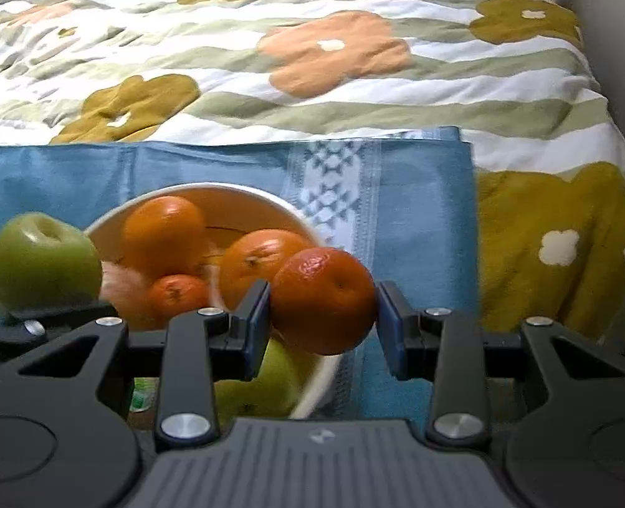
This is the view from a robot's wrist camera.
Operator: I need the actual distance from the striped quilt at <252, 60> to the small mandarin at <176, 293>, not the on-screen one.
Robot: around 65.3 centimeters
Operator: Which is more close to camera, point <444, 266> or the striped quilt at <252, 60>?
Robot: point <444, 266>
Operator: What's the distance to the bowl at <252, 196> from the camera position?
Robot: around 30.7 centimeters
Operator: How far does the camera sit from the small mandarin at <176, 293>?
Robot: around 26.1 centimeters
Operator: How far off is point <360, 211> from whoever took this picture?
Robot: around 33.0 centimeters
Operator: What distance separates point <547, 235> from the camera?
Robot: around 49.9 centimeters
Operator: So how far away from us is point <131, 273> in this picture?
Robot: around 26.3 centimeters
